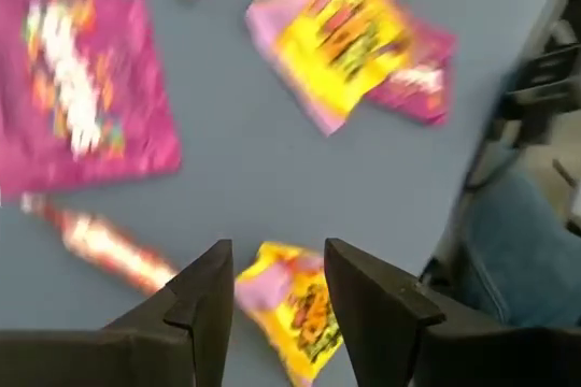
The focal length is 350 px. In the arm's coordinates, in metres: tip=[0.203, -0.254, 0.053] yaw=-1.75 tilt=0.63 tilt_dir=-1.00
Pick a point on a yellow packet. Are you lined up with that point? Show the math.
Yellow packet: at (294, 310)
Where the gripper would land if lowered straight down: (207, 245)
Error right in the picture ≈ 0.033 m
Error up in the picture ≈ -0.029 m
Picture right, in the arm's axes = (cos(yaw), sin(yaw)) = (cos(-1.75), sin(-1.75)) = (-0.178, -0.984)
Picture up, in the arm's axes = (-sin(yaw), cos(yaw)) = (0.984, -0.178)
Move = error right × picture right + error up × picture up = 0.033 × (-0.178, -0.984) + (-0.029) × (0.984, -0.178) = (-0.034, -0.027) m
New position = tip + move = (0.203, -0.254) + (-0.034, -0.027) = (0.169, -0.281) m
Length of the move = √((-0.034)² + (-0.027)²) = 0.043 m
Lined up (within 0.02 m)? 0.043 ≥ 0.02, so no
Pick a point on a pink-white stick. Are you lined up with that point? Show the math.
Pink-white stick: at (108, 247)
Where the gripper would land if lowered straight down: (207, 245)
Error right in the picture ≈ -0.044 m
Error up in the picture ≈ 0.001 m
Picture right, in the arm's axes = (cos(yaw), sin(yaw)) = (cos(-1.75), sin(-1.75)) = (-0.178, -0.984)
Picture up, in the arm's axes = (-sin(yaw), cos(yaw)) = (0.984, -0.178)
Move = error right × picture right + error up × picture up = -0.044 × (-0.178, -0.984) + 0.001 × (0.984, -0.178) = (0.009, 0.043) m
New position = tip + move = (0.203, -0.254) + (0.009, 0.043) = (0.212, -0.211) m
Length of the move = √(0.009² + 0.043²) = 0.044 m
Lined up (within 0.02 m)? 0.044 ≥ 0.02, so no
